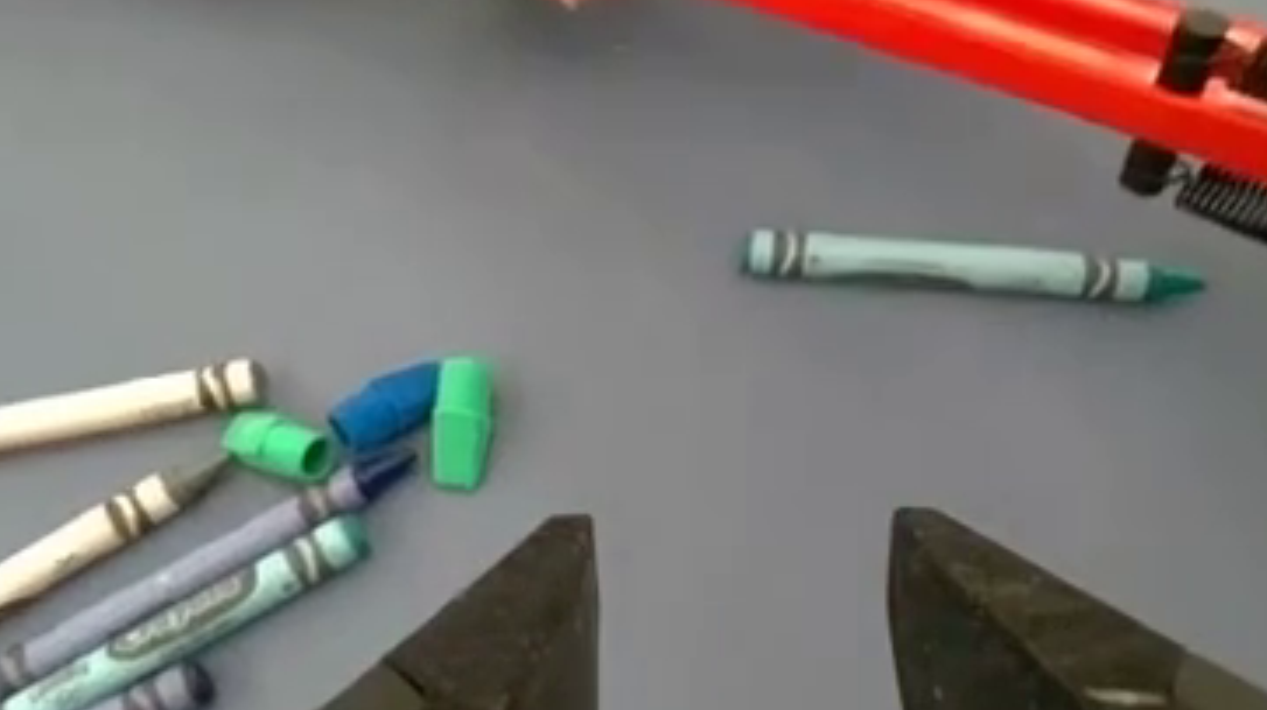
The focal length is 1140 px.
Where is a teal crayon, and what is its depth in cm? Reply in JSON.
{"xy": [785, 253], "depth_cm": 22.8}
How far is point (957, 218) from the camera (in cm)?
23.5
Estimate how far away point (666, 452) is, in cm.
21.6
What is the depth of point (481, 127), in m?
0.251
